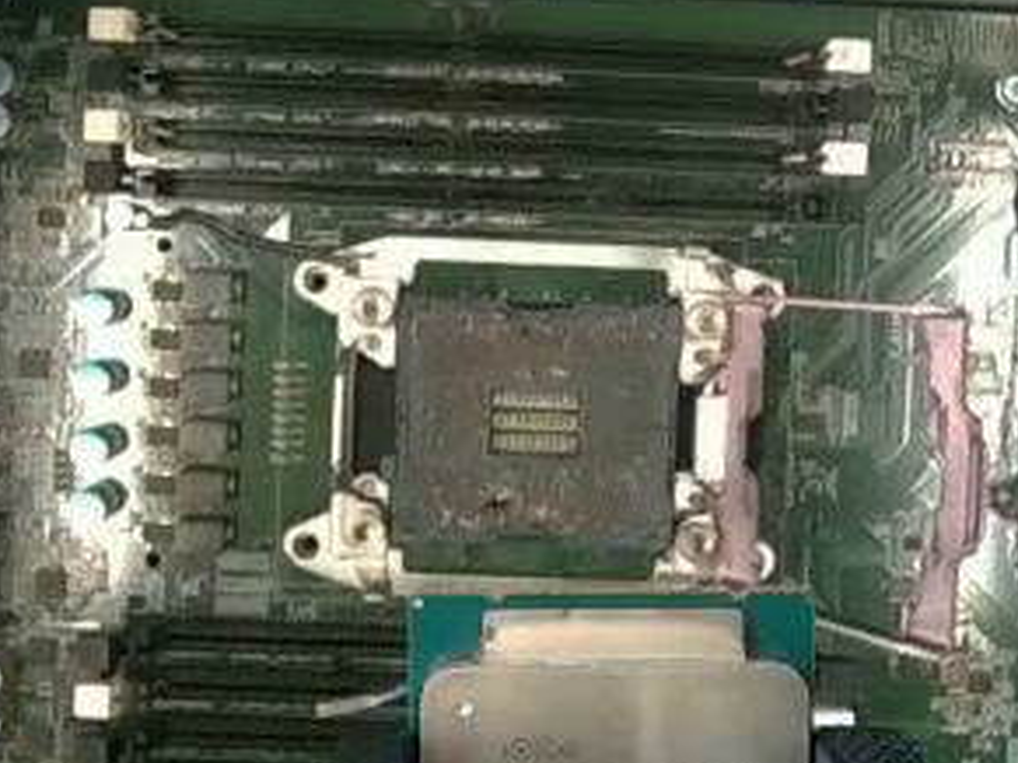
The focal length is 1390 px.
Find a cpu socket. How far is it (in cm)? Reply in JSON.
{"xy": [547, 404], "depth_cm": 29.2}
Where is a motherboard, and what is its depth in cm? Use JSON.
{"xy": [166, 334], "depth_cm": 29.3}
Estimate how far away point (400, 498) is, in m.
0.292
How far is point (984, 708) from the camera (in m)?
0.298
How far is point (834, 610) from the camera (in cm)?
29.9
